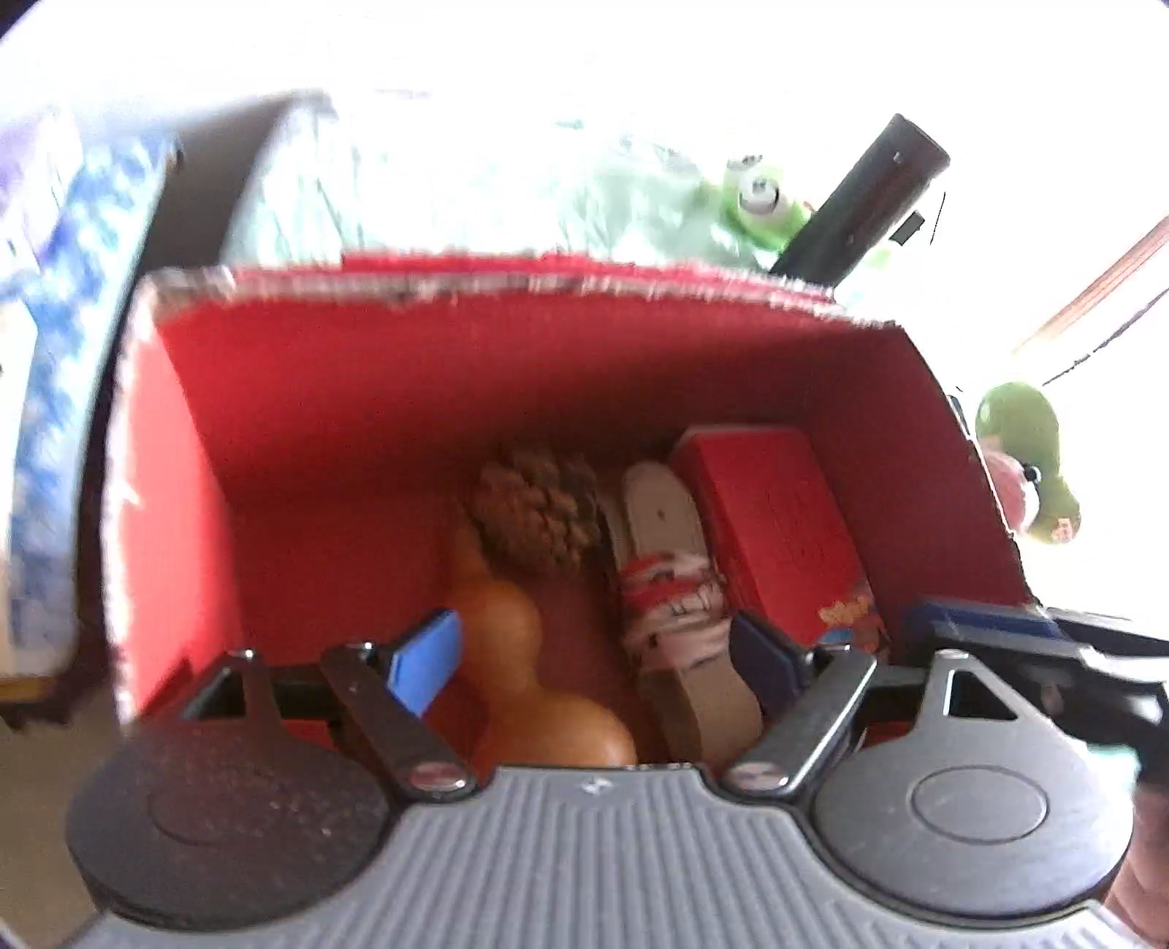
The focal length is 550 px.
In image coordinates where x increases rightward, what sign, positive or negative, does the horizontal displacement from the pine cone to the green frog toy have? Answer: positive
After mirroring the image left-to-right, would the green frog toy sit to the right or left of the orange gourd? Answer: left
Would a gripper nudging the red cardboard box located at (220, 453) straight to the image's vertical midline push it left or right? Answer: right
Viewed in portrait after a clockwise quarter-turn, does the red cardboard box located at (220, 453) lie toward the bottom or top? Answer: top
